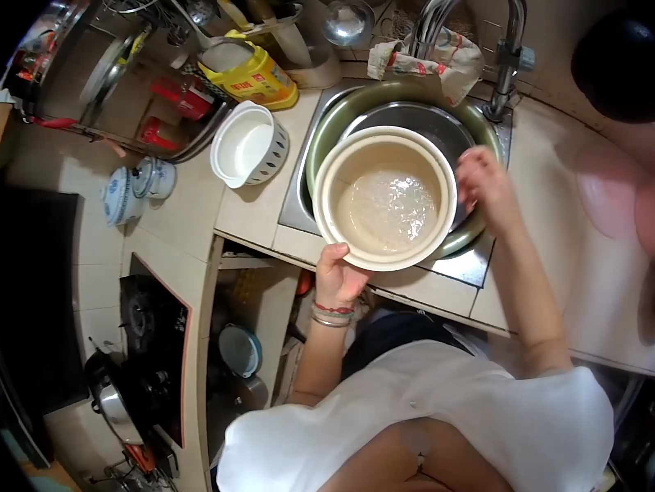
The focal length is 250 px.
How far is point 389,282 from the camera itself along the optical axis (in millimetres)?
433

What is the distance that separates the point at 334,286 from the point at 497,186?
0.244 metres

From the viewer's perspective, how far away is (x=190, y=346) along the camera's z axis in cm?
62.2

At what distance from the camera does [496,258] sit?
0.361 m

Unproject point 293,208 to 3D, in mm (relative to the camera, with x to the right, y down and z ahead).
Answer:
(-73, -79, 522)

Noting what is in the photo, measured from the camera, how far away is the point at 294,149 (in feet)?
1.694

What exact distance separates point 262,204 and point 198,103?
1.315 ft

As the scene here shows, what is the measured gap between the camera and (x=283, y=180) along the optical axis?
524mm

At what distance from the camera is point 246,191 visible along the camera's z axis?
56.3cm

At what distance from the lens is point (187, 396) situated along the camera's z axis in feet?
2.104

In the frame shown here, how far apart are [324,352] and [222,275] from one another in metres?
1.044

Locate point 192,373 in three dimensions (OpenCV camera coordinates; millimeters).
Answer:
(-429, 391, 630)

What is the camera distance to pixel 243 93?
0.465 m

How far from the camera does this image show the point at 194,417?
641 mm

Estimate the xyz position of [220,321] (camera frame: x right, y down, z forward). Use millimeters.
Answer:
(-625, 431, 1320)
